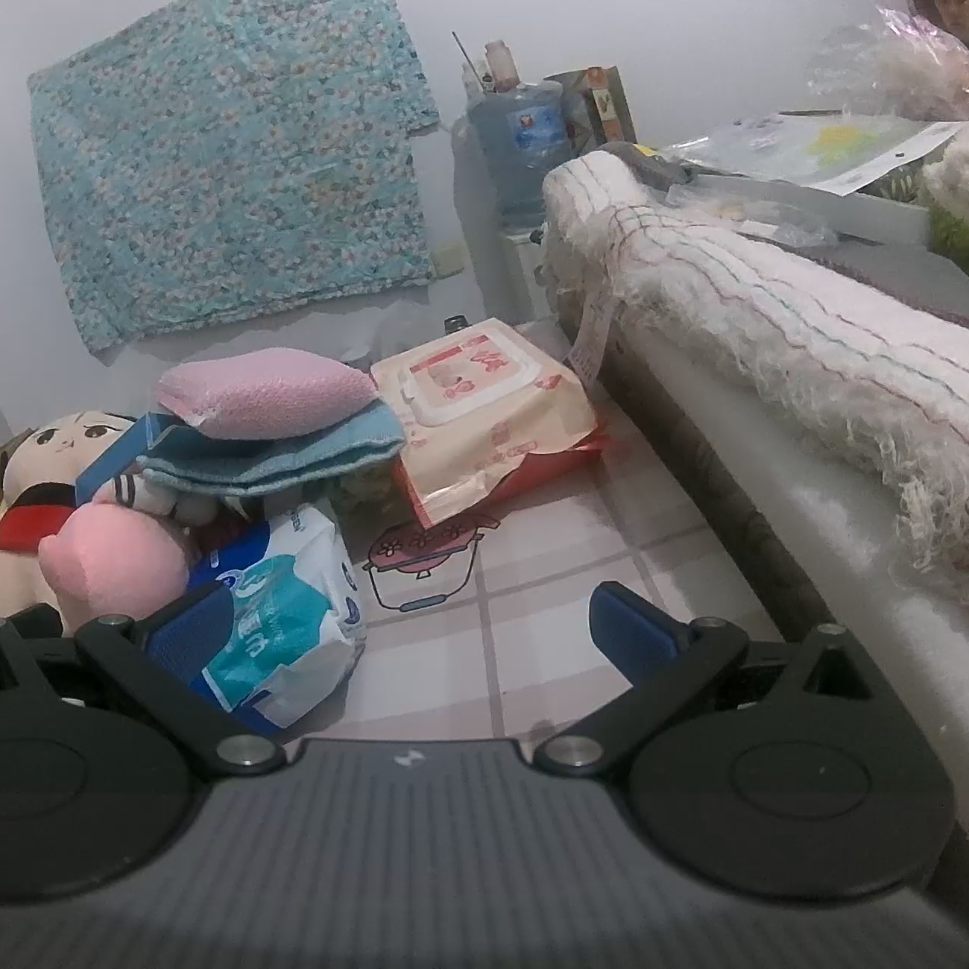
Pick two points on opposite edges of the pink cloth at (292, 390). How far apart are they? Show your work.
Physical size ≈ 10.1 cm
Endpoints: (171, 411), (369, 377)
Size in pixels = √((369 − 171)² + (411 − 377)²) = 201 px
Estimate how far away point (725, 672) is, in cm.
7.1
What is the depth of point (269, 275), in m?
1.593
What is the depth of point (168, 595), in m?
0.243
